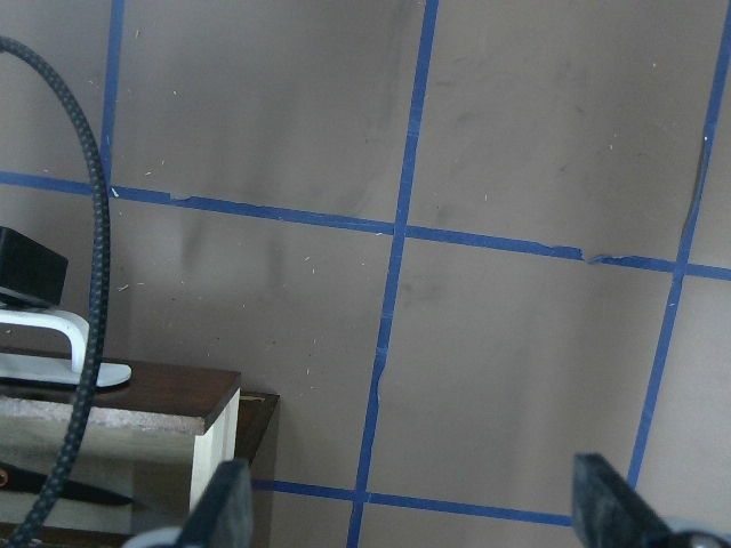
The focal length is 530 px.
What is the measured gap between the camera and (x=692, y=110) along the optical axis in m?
0.428

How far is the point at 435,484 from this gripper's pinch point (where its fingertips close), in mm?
339

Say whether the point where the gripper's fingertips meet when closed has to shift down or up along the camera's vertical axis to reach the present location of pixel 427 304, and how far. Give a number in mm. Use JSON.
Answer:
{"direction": "up", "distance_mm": 32}

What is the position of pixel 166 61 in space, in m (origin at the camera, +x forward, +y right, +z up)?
(0.421, -0.160, 0.169)

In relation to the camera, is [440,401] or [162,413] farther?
[440,401]

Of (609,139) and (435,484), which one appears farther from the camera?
(435,484)

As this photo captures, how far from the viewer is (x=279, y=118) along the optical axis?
1.404 ft

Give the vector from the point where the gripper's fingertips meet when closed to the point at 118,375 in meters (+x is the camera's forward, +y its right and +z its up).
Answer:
(0.173, -0.169, -0.006)

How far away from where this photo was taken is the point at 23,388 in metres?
0.312

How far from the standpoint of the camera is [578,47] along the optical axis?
0.422 metres

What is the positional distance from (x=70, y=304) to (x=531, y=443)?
1.358 ft

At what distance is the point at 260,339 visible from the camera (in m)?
0.453

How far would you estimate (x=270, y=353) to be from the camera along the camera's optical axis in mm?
454

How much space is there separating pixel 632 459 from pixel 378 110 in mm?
374

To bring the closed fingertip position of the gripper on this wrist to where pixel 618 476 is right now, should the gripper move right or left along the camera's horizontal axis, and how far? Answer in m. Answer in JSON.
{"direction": "right", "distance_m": 0.049}

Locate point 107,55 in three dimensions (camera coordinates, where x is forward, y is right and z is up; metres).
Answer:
(0.420, -0.206, 0.174)

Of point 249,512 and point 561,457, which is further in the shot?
point 561,457

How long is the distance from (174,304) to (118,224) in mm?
80

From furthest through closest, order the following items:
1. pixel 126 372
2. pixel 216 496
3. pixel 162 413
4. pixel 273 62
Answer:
1. pixel 273 62
2. pixel 126 372
3. pixel 162 413
4. pixel 216 496

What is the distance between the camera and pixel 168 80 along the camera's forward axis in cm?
42.3

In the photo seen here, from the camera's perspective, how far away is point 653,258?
1.459 feet

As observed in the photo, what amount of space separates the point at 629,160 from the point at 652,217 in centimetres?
5.1

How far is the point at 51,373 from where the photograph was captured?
324 millimetres

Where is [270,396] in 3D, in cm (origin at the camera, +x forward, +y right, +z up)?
(45.3, -8.3, -10.5)

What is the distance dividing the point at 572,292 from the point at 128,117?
39.3 centimetres

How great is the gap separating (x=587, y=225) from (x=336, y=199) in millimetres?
209

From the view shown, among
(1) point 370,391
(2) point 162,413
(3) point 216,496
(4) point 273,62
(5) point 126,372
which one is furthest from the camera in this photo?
(1) point 370,391
